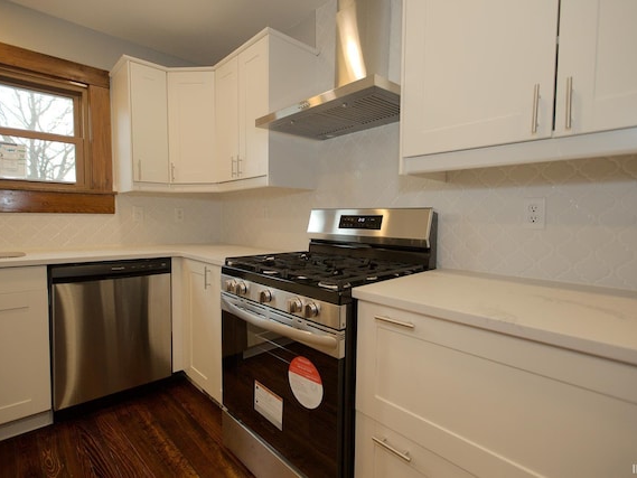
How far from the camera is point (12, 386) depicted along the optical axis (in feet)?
5.42

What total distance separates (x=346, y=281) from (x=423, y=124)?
0.66 m

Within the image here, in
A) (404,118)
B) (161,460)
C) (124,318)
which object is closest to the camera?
(404,118)

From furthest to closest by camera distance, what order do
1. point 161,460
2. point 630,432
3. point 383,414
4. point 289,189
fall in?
point 289,189 → point 161,460 → point 383,414 → point 630,432

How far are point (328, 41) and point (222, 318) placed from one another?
70.1 inches

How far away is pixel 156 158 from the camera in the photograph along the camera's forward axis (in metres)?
2.38

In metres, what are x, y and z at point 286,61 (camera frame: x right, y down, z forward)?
(-0.20, -1.07, 1.99)

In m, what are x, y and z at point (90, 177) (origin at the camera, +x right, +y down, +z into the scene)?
(-1.70, -0.46, 2.41)

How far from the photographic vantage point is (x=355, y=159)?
1958 millimetres

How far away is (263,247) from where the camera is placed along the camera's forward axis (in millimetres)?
2594

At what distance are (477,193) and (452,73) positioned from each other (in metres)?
0.53

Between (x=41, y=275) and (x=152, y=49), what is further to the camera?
(x=152, y=49)

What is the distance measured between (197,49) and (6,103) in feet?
4.51

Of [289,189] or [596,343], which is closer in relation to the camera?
[596,343]

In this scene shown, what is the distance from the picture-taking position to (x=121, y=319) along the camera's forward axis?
6.45 ft

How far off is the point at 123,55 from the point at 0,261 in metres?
1.58

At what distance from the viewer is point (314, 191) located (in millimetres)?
2215

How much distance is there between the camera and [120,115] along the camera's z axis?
235cm

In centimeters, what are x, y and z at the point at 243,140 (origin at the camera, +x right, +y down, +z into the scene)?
(-49, -65, 215)

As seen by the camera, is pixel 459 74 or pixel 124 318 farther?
pixel 124 318

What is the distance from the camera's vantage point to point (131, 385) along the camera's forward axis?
2028 millimetres

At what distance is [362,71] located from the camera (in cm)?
168

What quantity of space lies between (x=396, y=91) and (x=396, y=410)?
3.89ft
